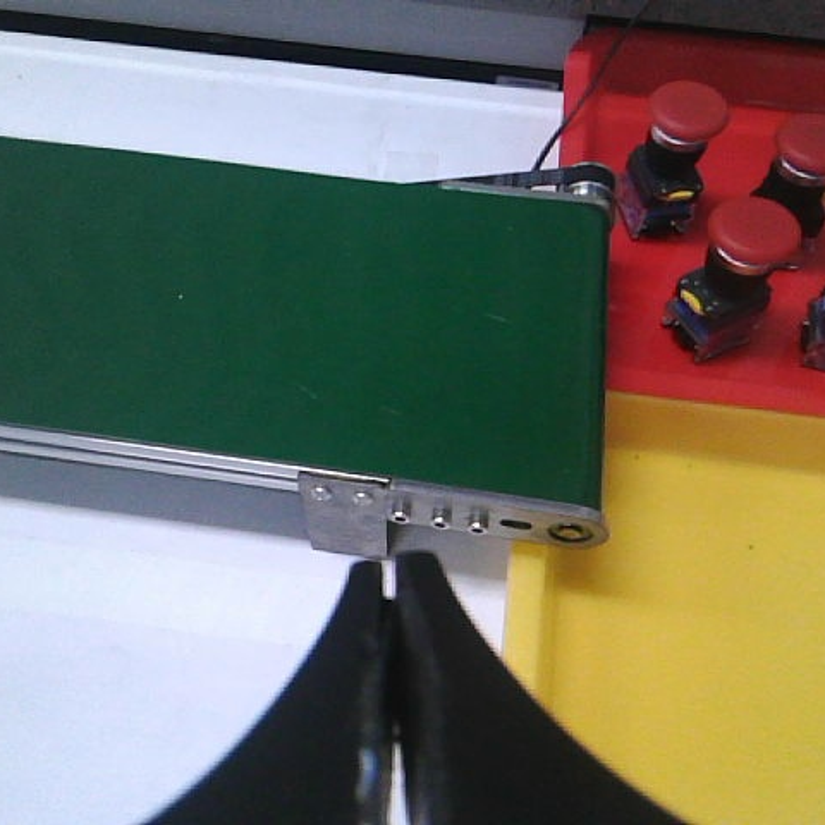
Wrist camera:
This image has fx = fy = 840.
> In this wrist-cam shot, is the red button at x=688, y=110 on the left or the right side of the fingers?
Right.
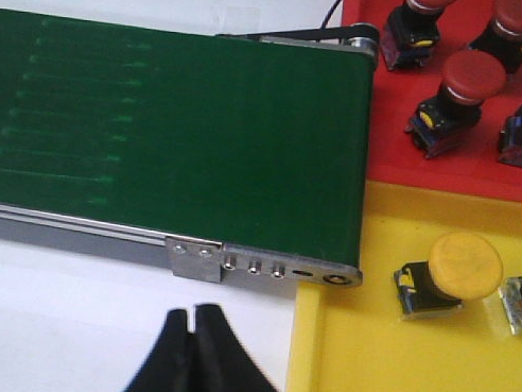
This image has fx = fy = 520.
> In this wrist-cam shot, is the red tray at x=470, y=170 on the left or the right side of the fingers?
Right.
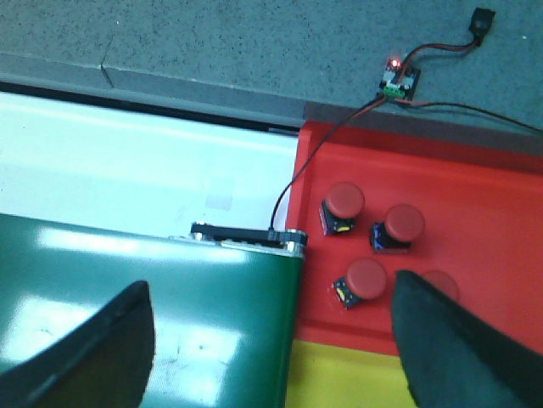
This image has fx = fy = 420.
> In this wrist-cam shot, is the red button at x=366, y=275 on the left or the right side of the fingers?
Right.
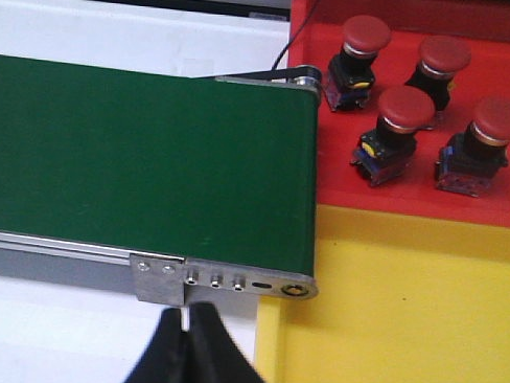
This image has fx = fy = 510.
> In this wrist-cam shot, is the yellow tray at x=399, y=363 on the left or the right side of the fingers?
Right.
